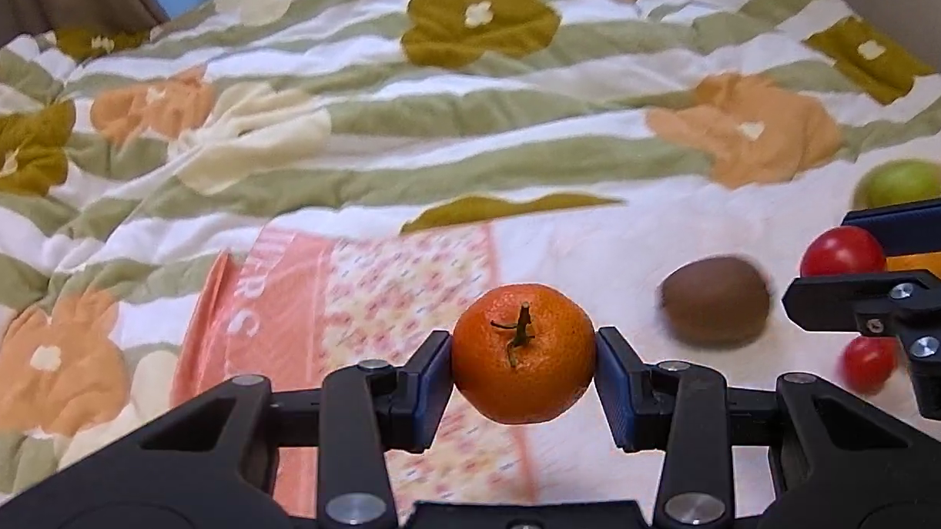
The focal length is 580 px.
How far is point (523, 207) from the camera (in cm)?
65.2
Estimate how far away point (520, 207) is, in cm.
65.3
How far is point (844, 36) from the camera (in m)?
0.91
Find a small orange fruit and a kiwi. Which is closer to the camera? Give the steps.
Small orange fruit: at (524, 345), depth ≈ 13.5 cm
Kiwi: at (717, 303), depth ≈ 29.4 cm
Comparison: 13.5 < 29.4
Closer: small orange fruit
